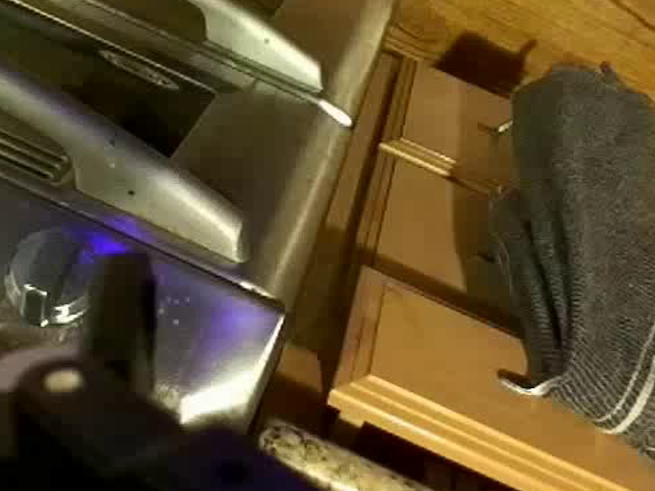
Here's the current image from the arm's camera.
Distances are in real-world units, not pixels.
- distance from point (450, 19) to point (434, 14): 0.02 m.
- depth to point (474, 59): 1.36 m.
- farther of point (186, 156) and point (114, 388): Point (186, 156).
- larger camera distance point (163, 67) or point (434, 14): Point (434, 14).
- depth reading for point (454, 30): 1.34 m.
